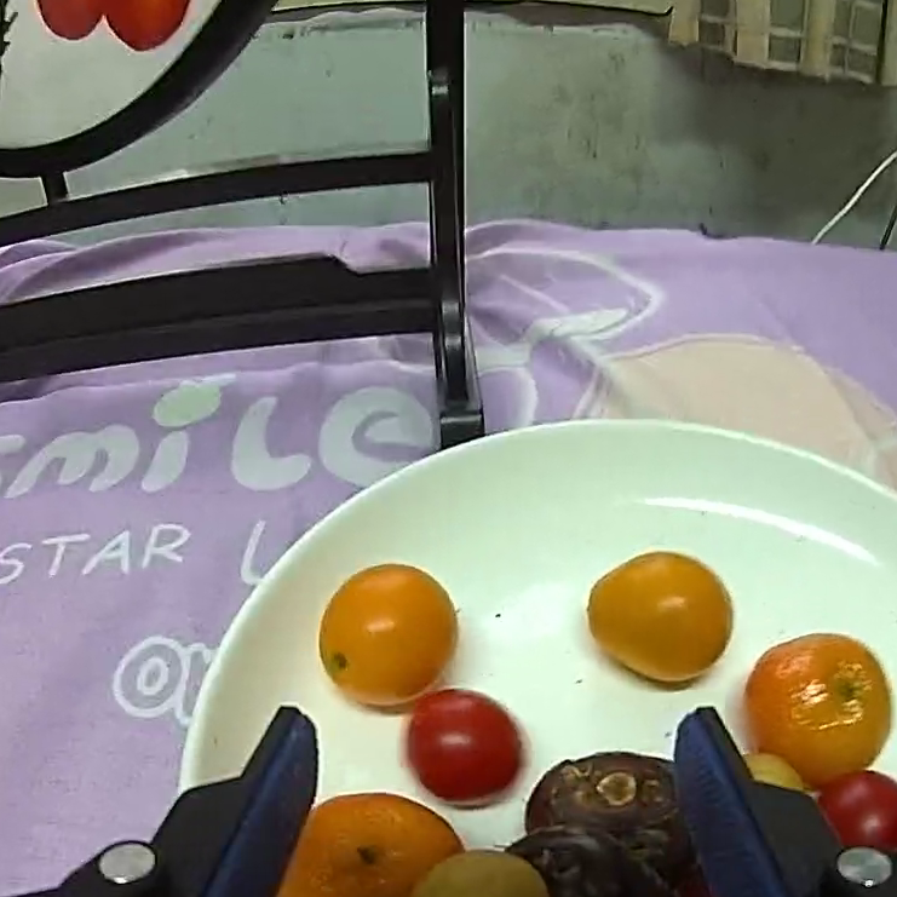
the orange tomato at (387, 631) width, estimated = 1.5 in
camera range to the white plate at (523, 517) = 9.7 in
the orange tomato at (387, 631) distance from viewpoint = 7.4 in
